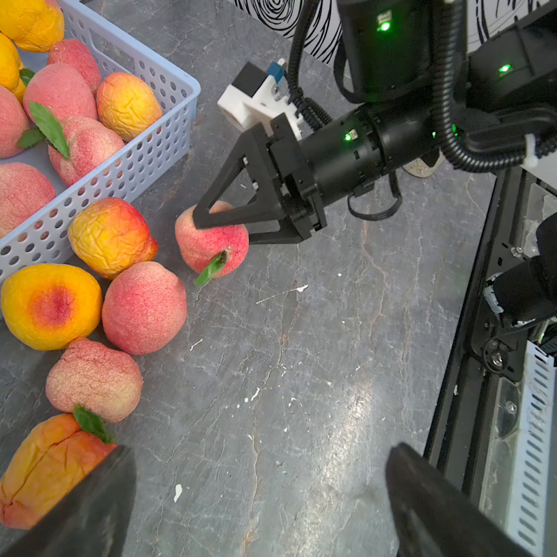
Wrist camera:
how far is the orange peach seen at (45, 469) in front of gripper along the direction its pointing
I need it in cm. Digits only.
6.7
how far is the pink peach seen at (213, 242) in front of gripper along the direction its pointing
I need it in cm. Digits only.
19.7
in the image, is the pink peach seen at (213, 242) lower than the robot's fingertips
no
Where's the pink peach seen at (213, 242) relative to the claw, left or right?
left
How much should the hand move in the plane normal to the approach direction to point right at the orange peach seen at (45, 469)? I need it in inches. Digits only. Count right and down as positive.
[-5.5, 4.1]
